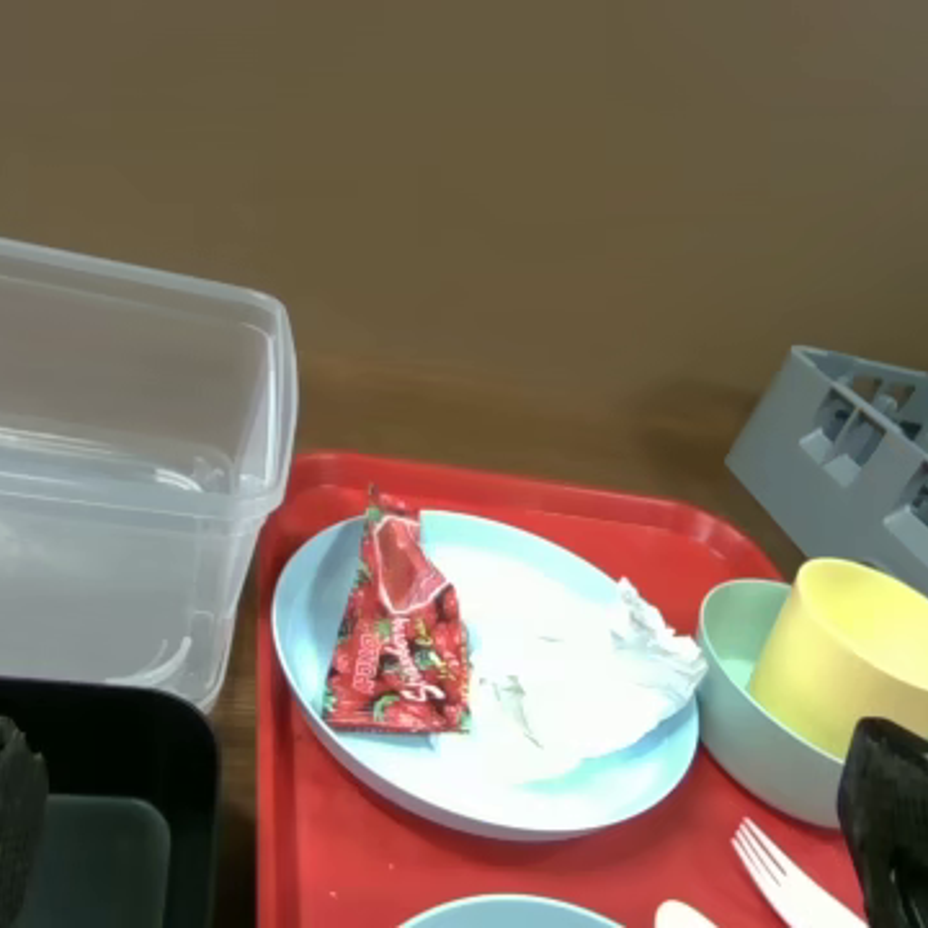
> Using a camera-centered coordinate system with x right, y up, z forward, where is the red wrapper, in millimeters?
-18, -85, 335
> From the spot where the gripper fingertips meet, where is the yellow cup? I want three numbers in millimeters, along the camera axes x right, y up, z forward.
153, -41, 209
